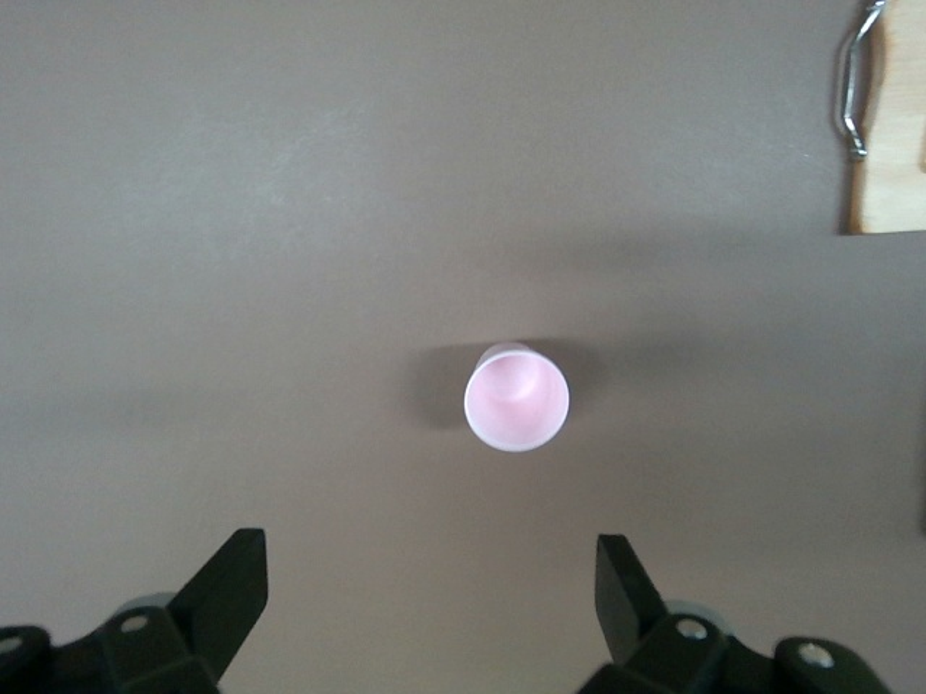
### How much do the fingers need to go left or right to get in line with the cup at (517,398)? Report lengths in meters. Tell me briefly.
Something like 0.052 m to the right.

